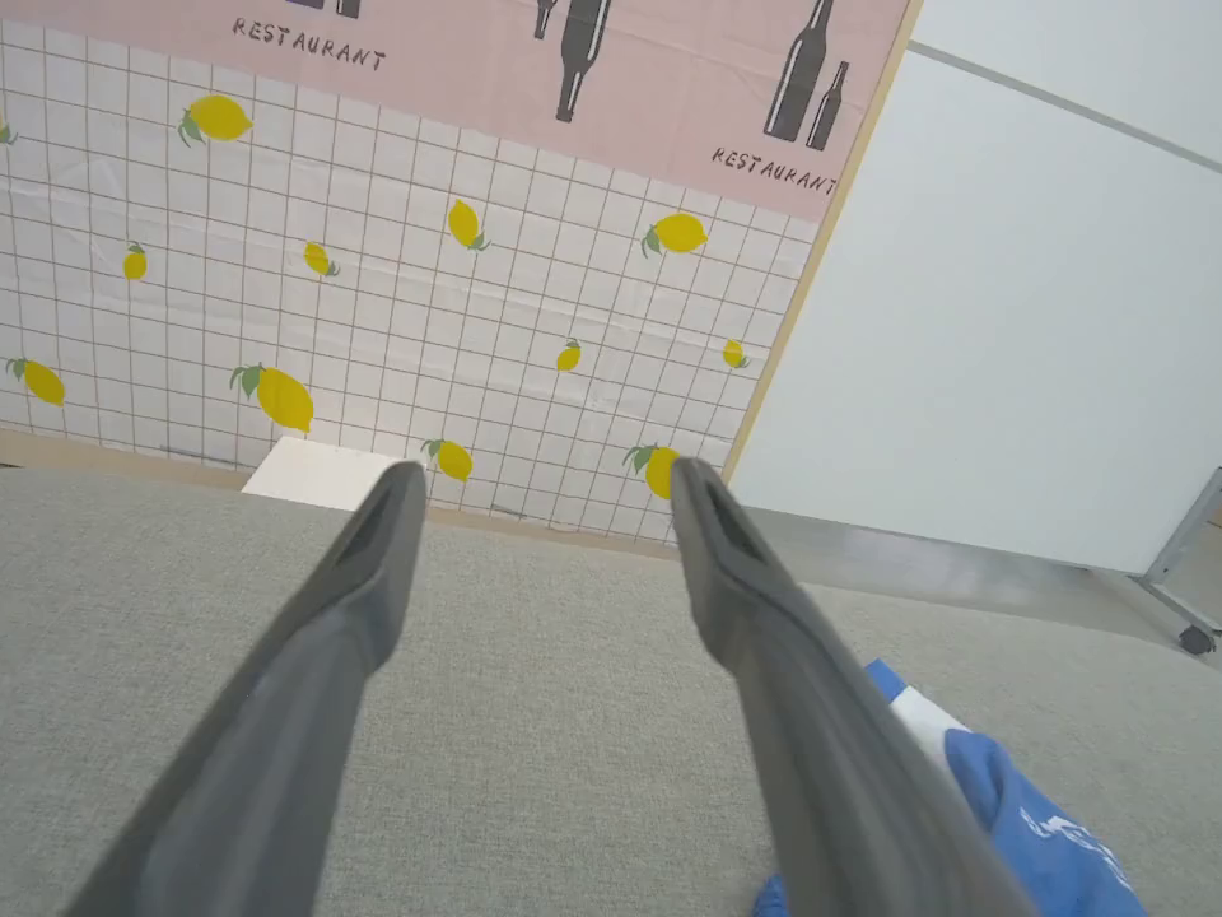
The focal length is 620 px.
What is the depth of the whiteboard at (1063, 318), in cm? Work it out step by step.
Actual size ≈ 76.8 cm
Edges: (970, 543), (1136, 142)
Apparent size = sqrt((1136 - 970)^2 + (543 - 142)^2) = 434 px
Depth = focal length * actual size / apparent size = 620 * 76.8 / 434 = 109.7 cm
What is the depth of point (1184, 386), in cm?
112.2
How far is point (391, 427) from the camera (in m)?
0.924
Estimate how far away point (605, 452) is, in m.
0.953
